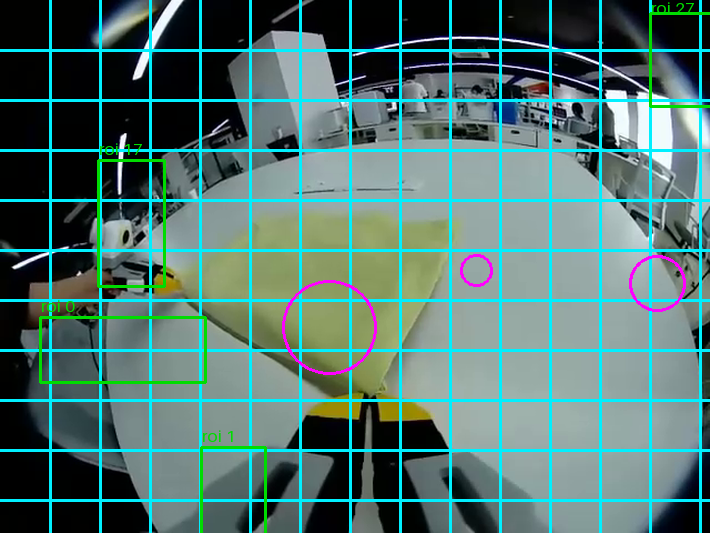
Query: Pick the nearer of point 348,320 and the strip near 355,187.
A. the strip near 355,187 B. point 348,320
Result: B
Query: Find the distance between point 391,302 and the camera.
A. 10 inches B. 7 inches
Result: B
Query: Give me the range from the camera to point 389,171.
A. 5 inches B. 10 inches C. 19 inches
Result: C
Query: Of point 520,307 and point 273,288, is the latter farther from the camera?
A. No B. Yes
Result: B
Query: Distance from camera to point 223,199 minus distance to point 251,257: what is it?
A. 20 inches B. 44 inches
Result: A
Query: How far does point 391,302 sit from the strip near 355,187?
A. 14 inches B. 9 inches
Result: A
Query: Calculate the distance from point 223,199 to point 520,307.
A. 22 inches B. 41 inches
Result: B
